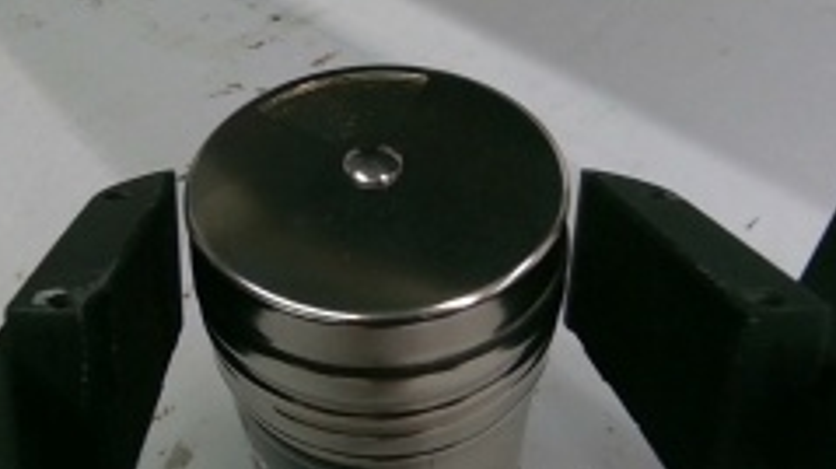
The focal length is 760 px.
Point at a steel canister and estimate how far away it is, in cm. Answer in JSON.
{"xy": [376, 197], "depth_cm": 7.1}
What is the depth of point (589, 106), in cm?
21.0
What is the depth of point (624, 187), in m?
0.09
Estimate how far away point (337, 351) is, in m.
0.06
